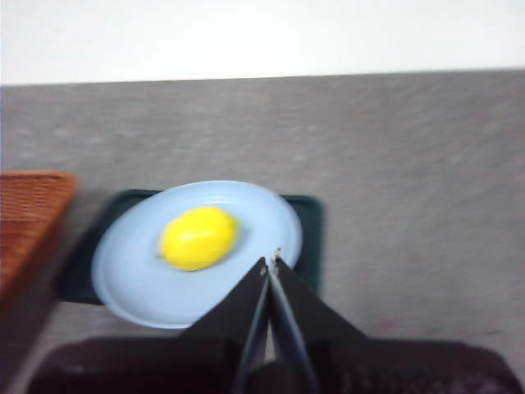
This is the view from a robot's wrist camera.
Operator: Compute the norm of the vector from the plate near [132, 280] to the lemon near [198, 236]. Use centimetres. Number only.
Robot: 8.2
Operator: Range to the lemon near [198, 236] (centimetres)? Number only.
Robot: 34.4
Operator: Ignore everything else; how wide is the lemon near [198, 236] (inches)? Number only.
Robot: 2.8
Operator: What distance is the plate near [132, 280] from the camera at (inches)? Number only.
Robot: 14.3
